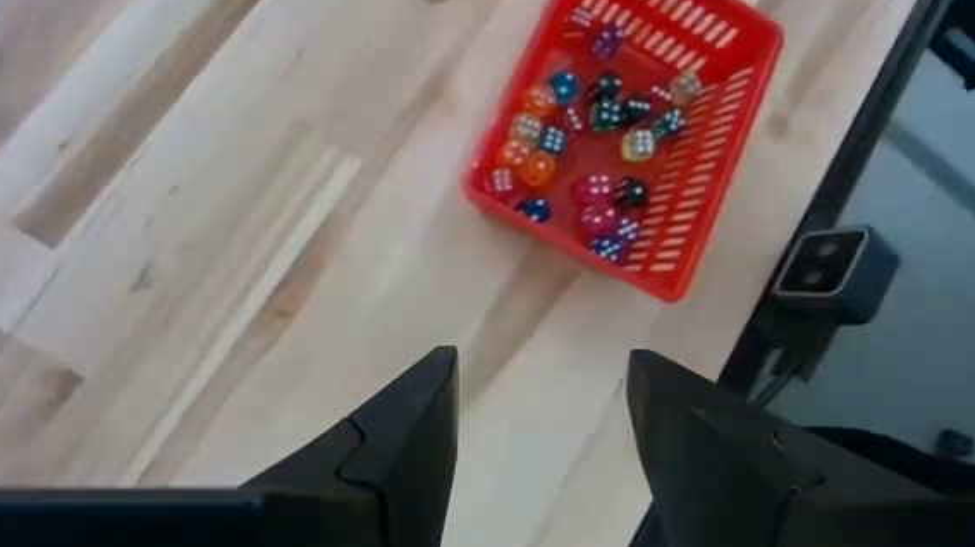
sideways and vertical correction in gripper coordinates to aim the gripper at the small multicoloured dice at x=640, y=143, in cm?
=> The alignment correction needed for the small multicoloured dice at x=640, y=143 in the gripper's own frame is 7.1 centimeters to the right and 2.2 centimeters up.
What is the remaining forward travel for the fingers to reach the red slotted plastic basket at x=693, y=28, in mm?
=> About 223 millimeters along the axis.
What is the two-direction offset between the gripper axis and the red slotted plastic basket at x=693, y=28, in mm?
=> It's 97 millimeters to the right and 80 millimeters up.
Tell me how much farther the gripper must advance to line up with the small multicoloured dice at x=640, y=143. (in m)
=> The small multicoloured dice at x=640, y=143 is 0.212 meters ahead.
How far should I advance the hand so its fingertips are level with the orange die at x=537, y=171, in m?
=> Something like 0.192 meters.
